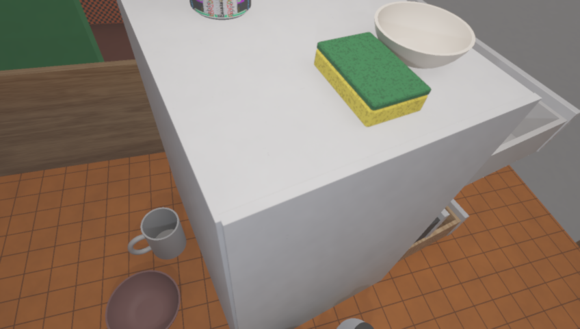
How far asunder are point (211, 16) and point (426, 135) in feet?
0.792

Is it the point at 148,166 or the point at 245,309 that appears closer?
the point at 245,309

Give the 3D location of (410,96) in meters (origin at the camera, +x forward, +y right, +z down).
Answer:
(0.258, 0.094, -0.053)

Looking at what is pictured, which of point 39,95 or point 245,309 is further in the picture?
point 39,95

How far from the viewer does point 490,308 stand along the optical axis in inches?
27.06

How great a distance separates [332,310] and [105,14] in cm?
249.7

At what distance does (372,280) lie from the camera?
650 millimetres

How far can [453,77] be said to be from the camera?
321 millimetres

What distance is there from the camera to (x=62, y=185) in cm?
77.7

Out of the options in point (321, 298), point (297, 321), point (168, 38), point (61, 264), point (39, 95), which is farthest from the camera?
point (39, 95)

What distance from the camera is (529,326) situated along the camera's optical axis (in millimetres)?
672

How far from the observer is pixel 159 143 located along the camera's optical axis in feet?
3.406

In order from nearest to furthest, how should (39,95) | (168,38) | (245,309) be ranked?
(168,38), (245,309), (39,95)

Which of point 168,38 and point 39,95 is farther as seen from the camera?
point 39,95

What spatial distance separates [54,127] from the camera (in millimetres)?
887

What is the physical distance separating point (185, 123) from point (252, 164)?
6.5 cm

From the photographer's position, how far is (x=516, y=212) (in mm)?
844

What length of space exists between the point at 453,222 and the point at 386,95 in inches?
22.24

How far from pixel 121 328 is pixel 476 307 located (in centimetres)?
69.3

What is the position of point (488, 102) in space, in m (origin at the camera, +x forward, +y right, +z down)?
(0.301, 0.180, -0.056)

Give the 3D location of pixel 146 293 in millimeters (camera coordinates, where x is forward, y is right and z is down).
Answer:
(641, -278, 248)

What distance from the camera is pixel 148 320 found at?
2.015 feet

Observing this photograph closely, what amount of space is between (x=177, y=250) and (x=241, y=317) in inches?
13.61
